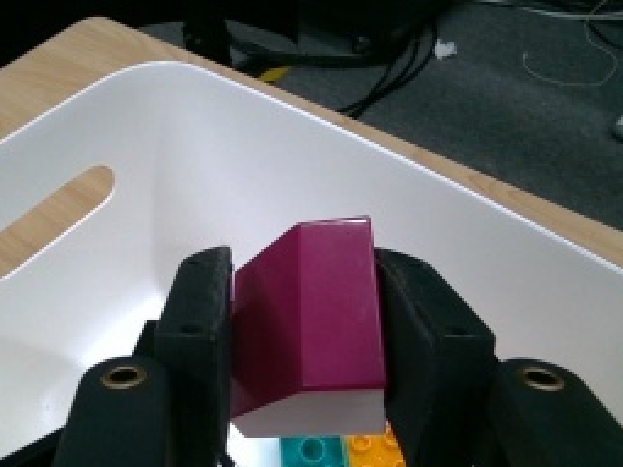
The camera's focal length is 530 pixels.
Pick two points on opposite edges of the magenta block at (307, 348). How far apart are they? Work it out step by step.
Physical size ≈ 4.1 cm
Edges: (307, 223), (307, 436)
Size in pixels = 436 - 223 = 213 px
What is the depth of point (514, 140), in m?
1.336
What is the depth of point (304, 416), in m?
0.096
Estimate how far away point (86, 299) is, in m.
0.309
